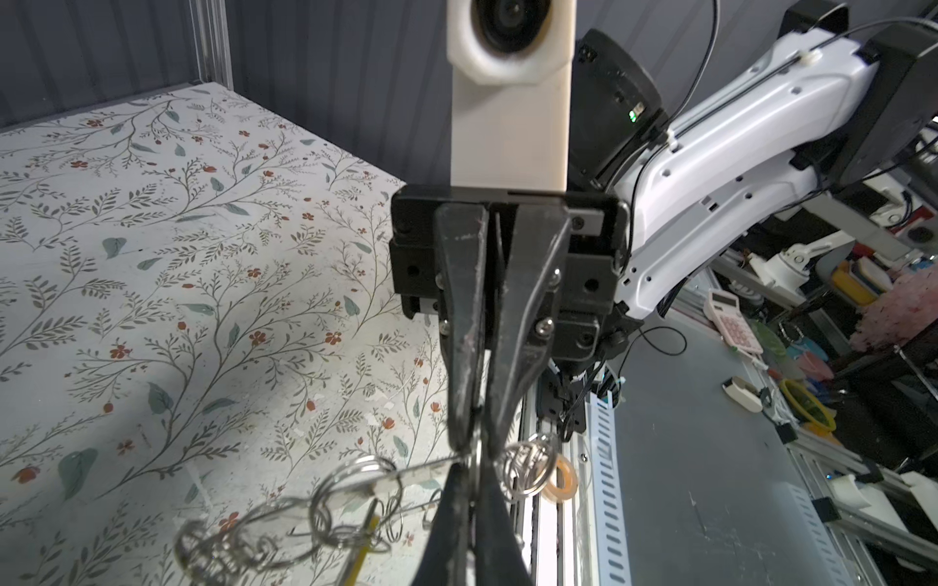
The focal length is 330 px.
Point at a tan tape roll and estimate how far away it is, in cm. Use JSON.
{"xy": [562, 493], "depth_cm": 36.9}
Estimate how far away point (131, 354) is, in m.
0.302
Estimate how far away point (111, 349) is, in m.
0.299
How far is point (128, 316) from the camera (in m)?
0.321
